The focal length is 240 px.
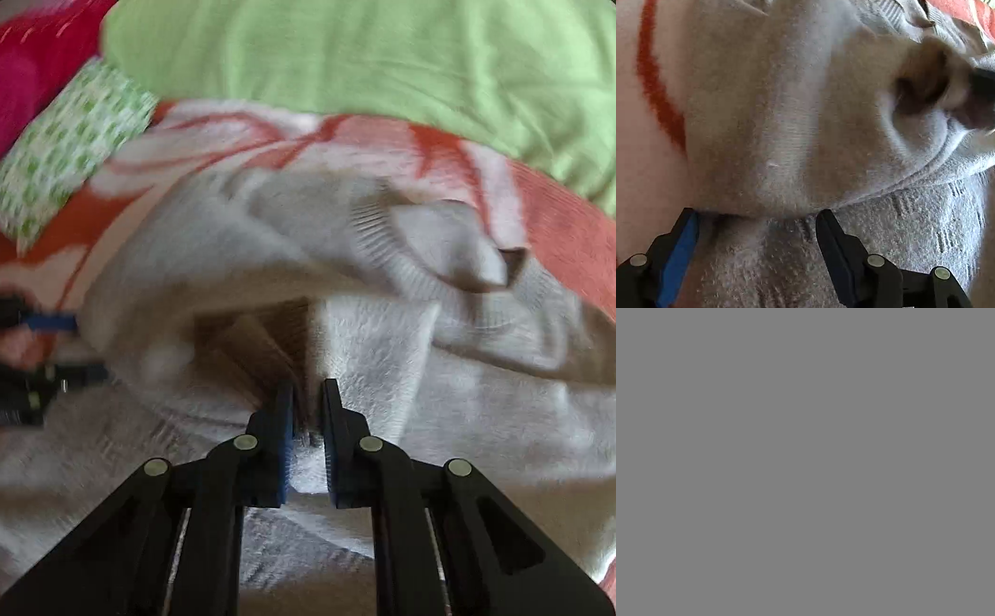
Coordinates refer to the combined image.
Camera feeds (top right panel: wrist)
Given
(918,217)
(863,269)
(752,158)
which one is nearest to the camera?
(863,269)

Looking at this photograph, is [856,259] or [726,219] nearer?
[856,259]

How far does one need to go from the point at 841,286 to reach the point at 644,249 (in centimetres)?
9.8

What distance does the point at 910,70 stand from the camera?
0.418 ft

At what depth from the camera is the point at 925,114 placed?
0.422 feet

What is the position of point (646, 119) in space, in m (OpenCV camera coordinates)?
(-0.095, -0.021, 0.123)

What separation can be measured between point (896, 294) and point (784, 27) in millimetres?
118

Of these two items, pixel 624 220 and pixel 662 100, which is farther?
pixel 662 100

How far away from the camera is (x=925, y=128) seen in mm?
127

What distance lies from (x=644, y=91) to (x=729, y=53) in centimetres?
6.2

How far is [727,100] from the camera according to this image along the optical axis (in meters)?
0.11

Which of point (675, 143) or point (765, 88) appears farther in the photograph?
point (675, 143)

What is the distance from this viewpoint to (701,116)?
11.5 cm

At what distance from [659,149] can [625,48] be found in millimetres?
91

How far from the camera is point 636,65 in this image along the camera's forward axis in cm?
13.0

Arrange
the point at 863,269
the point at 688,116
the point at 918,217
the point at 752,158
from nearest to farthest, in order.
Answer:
the point at 863,269 < the point at 752,158 < the point at 688,116 < the point at 918,217

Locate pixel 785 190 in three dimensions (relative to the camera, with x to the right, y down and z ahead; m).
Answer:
(-0.008, 0.016, 0.105)

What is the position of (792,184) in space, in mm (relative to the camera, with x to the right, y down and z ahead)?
(-6, 13, 107)

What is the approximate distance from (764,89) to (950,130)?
119 millimetres

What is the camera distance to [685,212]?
9.6cm

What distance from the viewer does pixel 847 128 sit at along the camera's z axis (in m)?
0.12

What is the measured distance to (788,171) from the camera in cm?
10.6

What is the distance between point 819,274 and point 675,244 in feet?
0.24
